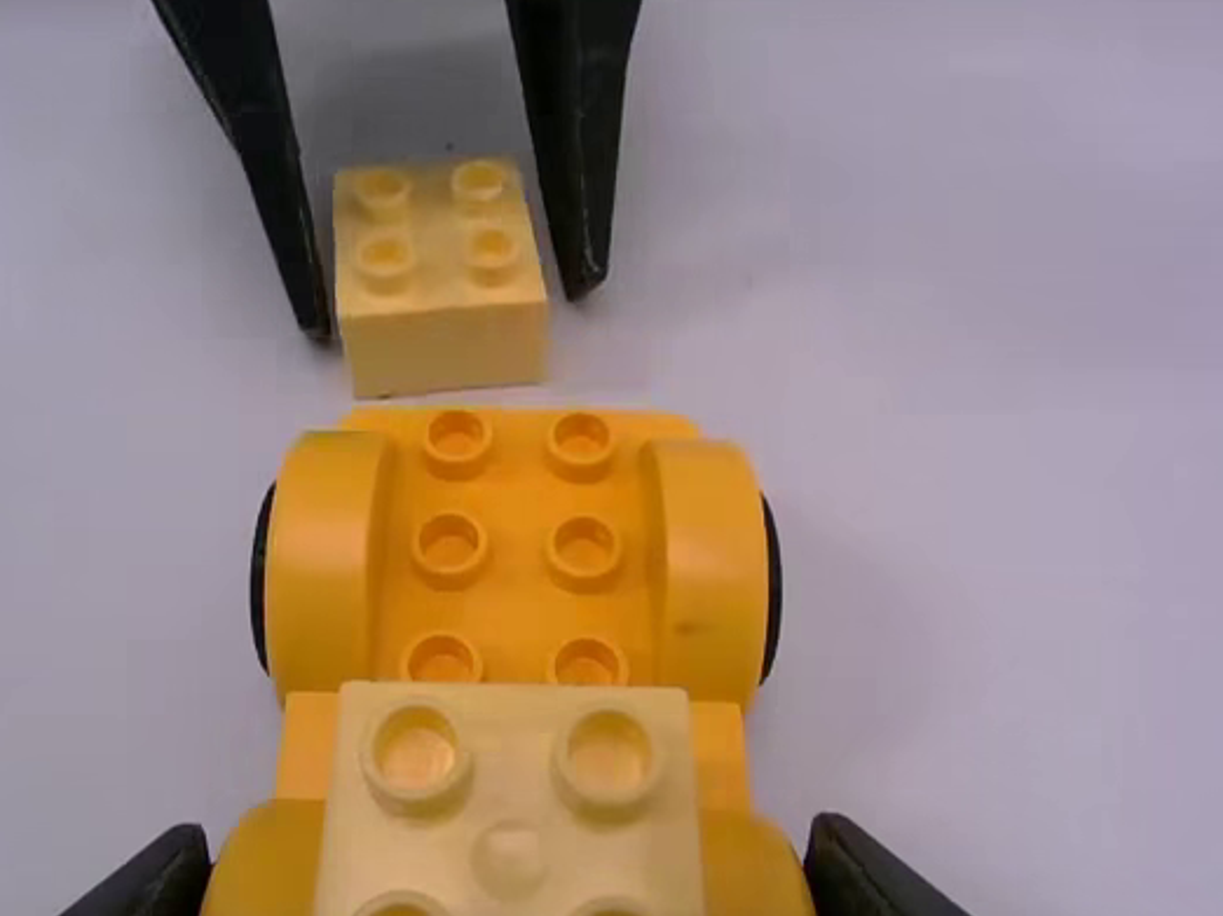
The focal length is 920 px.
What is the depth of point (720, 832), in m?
0.086
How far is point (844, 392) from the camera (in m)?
0.151
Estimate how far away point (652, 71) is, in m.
0.200
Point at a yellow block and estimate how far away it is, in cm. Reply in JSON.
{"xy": [530, 544], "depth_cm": 11.1}
